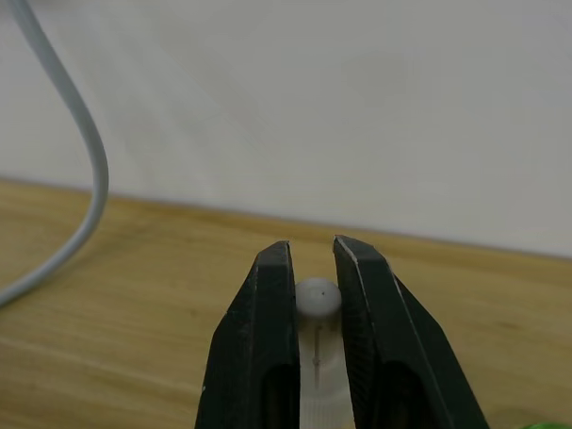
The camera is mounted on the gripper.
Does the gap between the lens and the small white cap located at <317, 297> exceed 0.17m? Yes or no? no
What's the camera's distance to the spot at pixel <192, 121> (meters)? The camera is 0.194m from the spot at pixel <192, 121>.
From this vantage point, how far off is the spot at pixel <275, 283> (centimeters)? Roughly 7.5cm.
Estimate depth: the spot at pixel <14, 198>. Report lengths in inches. 9.5in or so.
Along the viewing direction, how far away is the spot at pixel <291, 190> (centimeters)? I'd estimate 21.8cm.
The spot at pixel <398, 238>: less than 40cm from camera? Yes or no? yes
